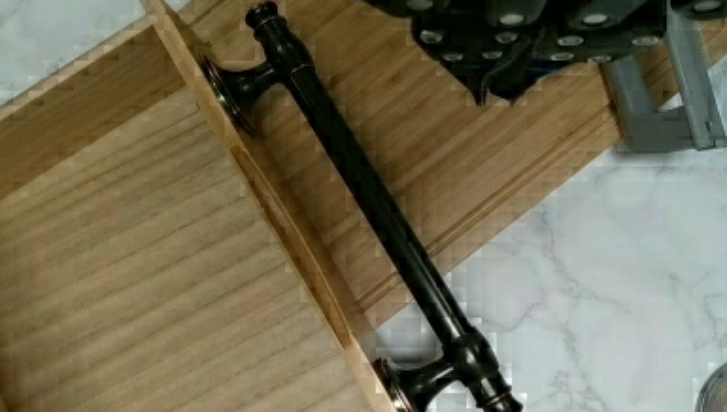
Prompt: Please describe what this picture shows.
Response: The picture shows a light wooden drawer or box with a long black bar attached to its side, on a white marble-patterned surface, with part of a black gripper visible at the top.

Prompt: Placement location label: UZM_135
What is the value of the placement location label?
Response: The placement location label is UZM_135.

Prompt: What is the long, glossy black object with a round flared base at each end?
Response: It is a bar-shaped pull handle.

Prompt: So how far away from us is the point near 440,155 in this picture?
Response: Around 43.5 cm.

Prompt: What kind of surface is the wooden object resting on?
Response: The wooden object is resting on a white surface with a grey marble pattern.

Prompt: Tell me the distance from the viewpoint to the drawer near 129,297.
Response: Around 44.2 cm.

